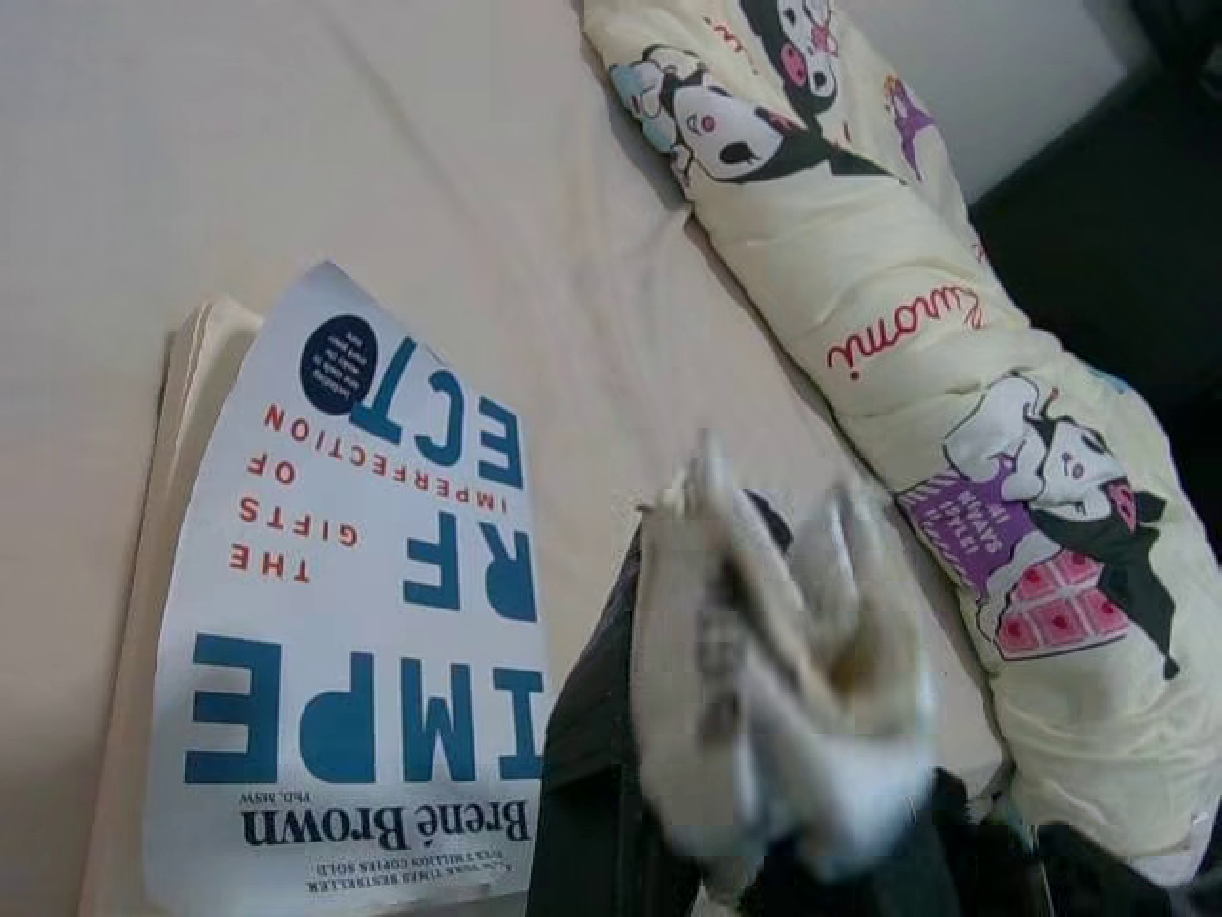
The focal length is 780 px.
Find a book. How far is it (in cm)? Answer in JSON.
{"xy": [354, 633], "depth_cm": 24.7}
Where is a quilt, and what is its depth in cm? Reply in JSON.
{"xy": [919, 327], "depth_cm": 57.0}
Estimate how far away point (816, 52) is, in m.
0.827
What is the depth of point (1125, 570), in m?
0.549
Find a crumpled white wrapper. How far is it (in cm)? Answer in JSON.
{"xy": [764, 686], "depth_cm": 6.5}
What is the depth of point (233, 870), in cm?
19.4
